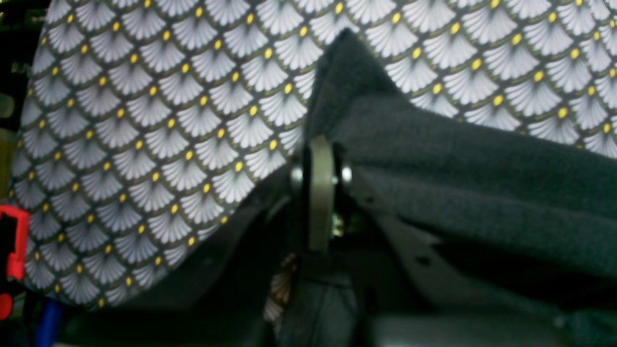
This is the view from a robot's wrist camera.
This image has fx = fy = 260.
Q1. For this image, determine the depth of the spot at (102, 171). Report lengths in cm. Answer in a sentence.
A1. From the viewpoint of this photo, the spot at (102, 171) is 19.2 cm away.

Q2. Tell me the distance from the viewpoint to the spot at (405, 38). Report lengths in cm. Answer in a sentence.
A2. The range from the camera to the spot at (405, 38) is 17.2 cm.

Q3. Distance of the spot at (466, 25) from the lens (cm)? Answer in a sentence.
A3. From the lens, the spot at (466, 25) is about 16.8 cm away.

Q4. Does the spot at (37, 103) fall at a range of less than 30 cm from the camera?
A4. Yes.

